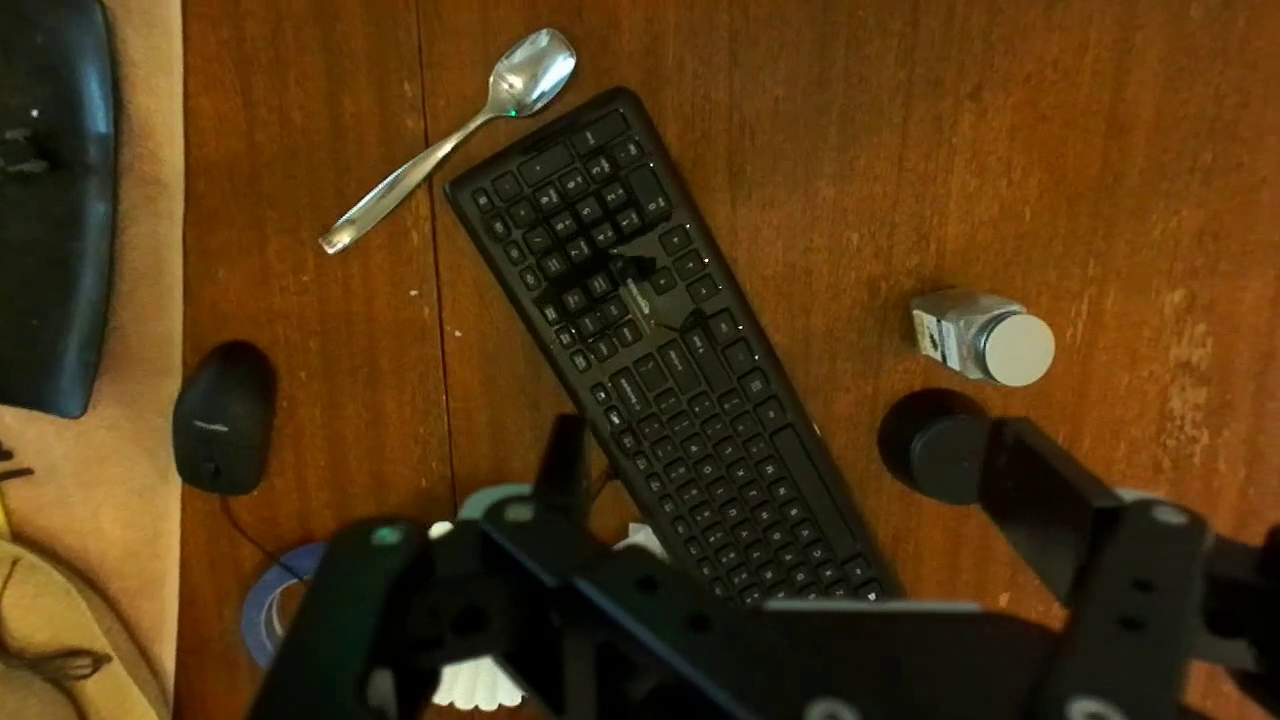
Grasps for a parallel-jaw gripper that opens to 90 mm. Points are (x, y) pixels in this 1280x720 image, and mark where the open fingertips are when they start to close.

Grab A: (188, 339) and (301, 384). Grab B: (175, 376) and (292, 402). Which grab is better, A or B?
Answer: B

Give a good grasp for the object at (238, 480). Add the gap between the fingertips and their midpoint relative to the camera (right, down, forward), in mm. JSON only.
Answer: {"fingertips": [[181, 376], [285, 460]], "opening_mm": 87, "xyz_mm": [-281, 38, 501]}

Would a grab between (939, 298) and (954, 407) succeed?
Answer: No

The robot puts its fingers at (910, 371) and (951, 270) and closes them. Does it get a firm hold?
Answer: No

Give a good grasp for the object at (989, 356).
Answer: [[978, 286], [998, 394]]

